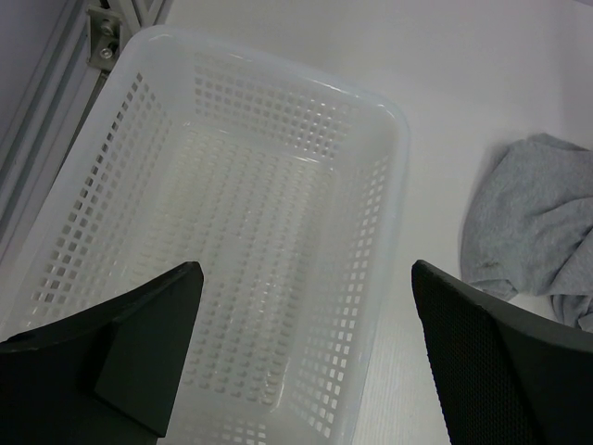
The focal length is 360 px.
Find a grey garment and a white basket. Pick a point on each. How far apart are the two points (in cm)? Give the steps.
Grey garment: pixel (528, 236), depth ≈ 42.7 cm
White basket: pixel (229, 158), depth ≈ 40.6 cm
Gap in the image plane ≈ 36.3 cm
Depth gap = 42.7 − 40.6 = 2.1 cm
Straight-line distance = √(gap in the image plane² + depth gap²) = √(36.3² + 2.1²) = 36.4 cm
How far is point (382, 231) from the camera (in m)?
0.307
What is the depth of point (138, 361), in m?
0.095
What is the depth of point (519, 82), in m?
0.515
